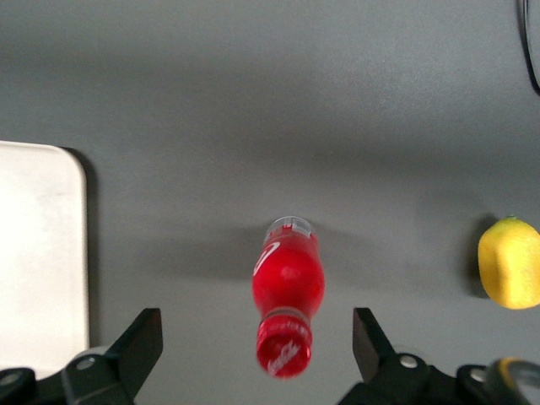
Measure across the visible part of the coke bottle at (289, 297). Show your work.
Real size ≈ 4.5 cm
Edges: (254, 297), (322, 297)
Size in pixels = 322 − 254 = 68 px
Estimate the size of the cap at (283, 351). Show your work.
Real size ≈ 2.9 cm
Edges: (281, 377), (286, 314)
Size in pixels = √((286 − 281)² + (377 − 314)²) = 63 px
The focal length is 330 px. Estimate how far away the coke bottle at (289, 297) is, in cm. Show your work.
Distance from the camera = focal length × real size / size in pixels = 330 × 4.5 / 68 = 21.8 cm
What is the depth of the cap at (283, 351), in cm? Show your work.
Distance from the camera = focal length × real size / size in pixels = 330 × 2.9 / 63 = 15.2 cm
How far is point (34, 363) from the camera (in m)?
0.37
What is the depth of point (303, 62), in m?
0.30
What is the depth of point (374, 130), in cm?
30.9
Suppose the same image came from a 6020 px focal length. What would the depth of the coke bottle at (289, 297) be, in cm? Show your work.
Distance from the camera = focal length × real size / size in pixels = 6020 × 4.5 / 68 = 398.4 cm
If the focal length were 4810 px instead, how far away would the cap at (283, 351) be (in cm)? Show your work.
Distance from the camera = focal length × real size / size in pixels = 4810 × 2.9 / 63 = 221.4 cm
